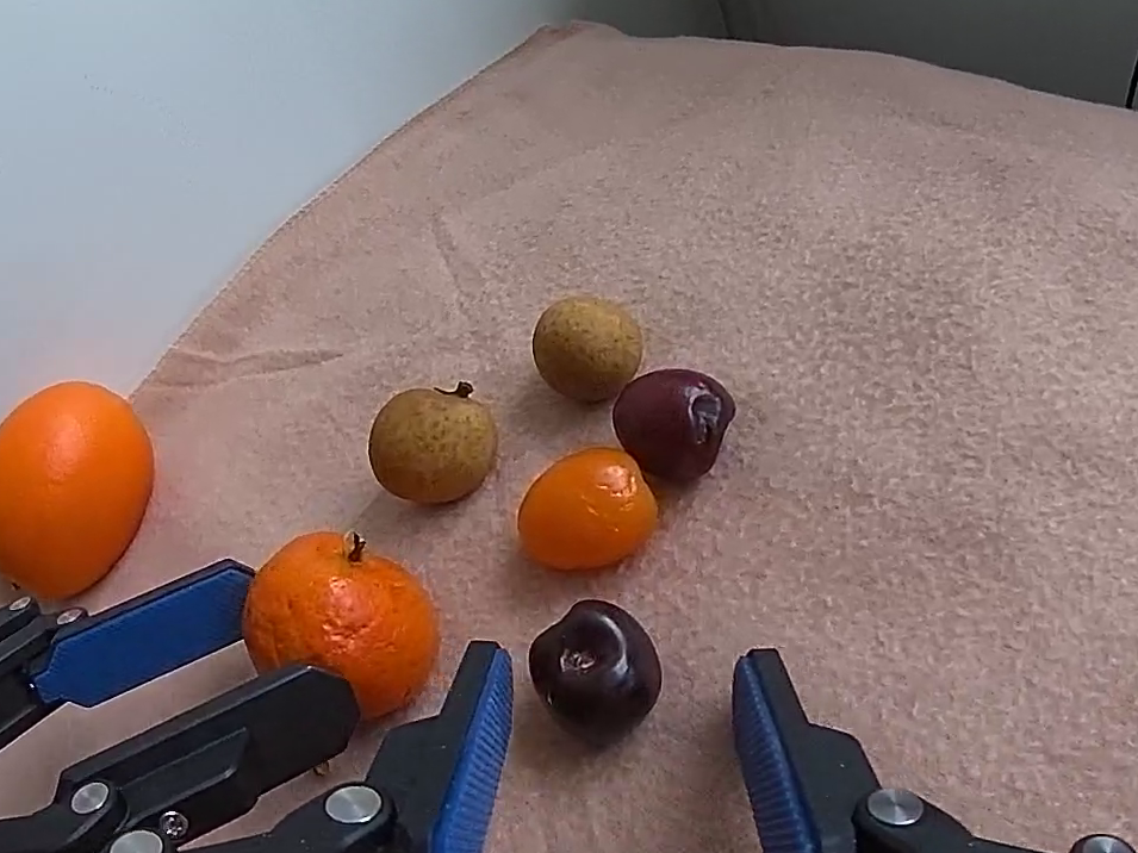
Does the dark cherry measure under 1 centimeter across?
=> Nope
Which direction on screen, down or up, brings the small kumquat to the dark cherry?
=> Down
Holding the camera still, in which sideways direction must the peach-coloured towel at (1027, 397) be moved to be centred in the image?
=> Left
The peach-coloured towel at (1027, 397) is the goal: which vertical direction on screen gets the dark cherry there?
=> Up
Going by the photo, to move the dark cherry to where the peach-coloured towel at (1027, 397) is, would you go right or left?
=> Right
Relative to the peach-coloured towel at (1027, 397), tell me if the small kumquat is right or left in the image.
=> Left
